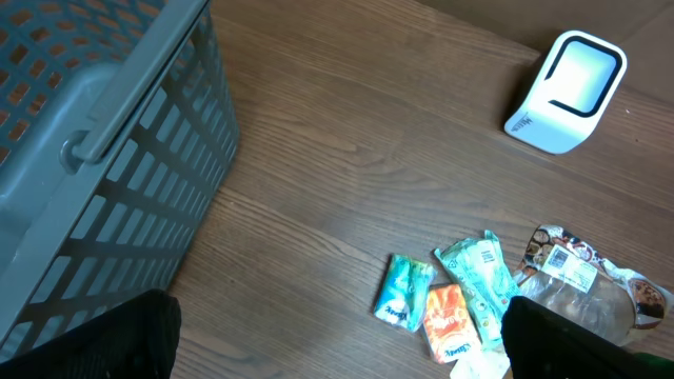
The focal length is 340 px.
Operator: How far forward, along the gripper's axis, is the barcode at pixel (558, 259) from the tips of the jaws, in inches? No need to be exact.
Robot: 10 inches
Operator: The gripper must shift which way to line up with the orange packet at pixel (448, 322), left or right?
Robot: right
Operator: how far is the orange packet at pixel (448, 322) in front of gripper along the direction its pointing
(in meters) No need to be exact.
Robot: 0.21 meters
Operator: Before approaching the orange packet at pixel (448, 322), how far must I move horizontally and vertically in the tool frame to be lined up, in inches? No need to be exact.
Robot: right: 5 inches; down: 9 inches
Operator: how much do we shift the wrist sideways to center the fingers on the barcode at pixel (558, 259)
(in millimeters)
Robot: right: 262 millimeters
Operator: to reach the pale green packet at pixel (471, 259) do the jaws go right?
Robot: yep
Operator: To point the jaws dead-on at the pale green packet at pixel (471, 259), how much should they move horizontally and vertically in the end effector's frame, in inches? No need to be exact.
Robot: right: 6 inches; down: 7 inches
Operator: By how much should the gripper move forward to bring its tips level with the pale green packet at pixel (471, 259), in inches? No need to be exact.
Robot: 10 inches
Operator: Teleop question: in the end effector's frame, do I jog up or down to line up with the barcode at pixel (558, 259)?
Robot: down
